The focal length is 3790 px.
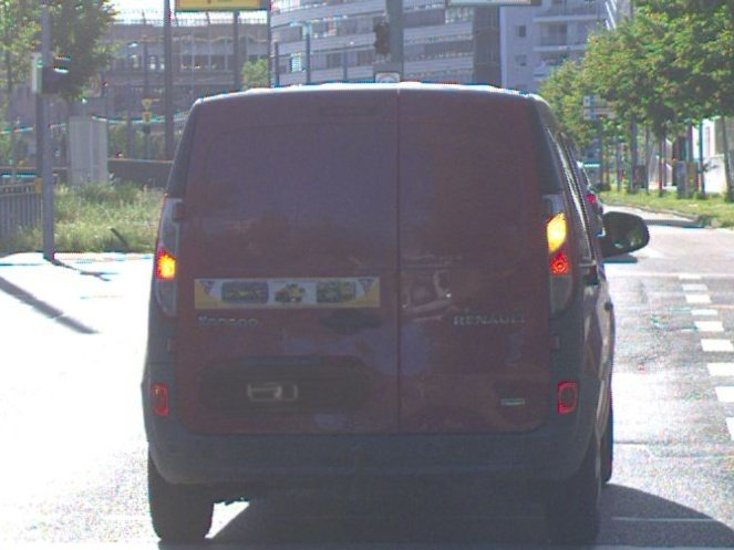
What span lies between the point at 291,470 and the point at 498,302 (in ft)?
3.17

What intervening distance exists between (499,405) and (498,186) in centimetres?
80

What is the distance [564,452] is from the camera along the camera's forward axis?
1390 centimetres

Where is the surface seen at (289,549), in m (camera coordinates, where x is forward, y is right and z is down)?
(14.67, -0.30, 1.05)

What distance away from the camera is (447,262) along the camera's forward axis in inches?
545

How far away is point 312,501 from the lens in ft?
48.3

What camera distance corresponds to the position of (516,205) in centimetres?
1387

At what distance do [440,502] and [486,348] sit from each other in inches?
35.6

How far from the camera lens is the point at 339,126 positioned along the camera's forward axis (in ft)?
45.7

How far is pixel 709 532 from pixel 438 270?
2281 mm

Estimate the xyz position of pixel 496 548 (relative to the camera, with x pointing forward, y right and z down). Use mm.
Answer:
(14682, 500, 1050)

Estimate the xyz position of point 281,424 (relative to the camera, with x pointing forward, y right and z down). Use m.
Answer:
(13.88, -0.31, 0.54)

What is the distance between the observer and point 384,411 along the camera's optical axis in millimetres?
13866

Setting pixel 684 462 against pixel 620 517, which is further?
pixel 684 462

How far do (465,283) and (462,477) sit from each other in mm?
701

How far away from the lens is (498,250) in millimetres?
13844

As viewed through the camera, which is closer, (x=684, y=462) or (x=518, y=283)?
(x=518, y=283)

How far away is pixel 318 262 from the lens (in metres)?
13.9

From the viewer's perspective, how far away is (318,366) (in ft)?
45.6

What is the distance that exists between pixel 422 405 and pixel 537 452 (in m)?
0.46
